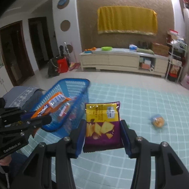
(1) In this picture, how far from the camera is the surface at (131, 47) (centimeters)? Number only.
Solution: 121.7
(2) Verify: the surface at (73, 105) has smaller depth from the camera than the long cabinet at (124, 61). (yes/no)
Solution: yes
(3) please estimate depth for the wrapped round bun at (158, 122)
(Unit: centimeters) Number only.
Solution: 25.0
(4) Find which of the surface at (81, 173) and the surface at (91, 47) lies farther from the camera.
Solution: surface at (91, 47)
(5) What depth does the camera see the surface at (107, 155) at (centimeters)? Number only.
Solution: 21.6
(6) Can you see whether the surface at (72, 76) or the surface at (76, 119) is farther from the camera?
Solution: surface at (72, 76)
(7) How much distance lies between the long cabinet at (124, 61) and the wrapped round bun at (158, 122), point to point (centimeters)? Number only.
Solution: 126.1
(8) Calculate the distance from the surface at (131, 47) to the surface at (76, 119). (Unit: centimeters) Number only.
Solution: 140.5
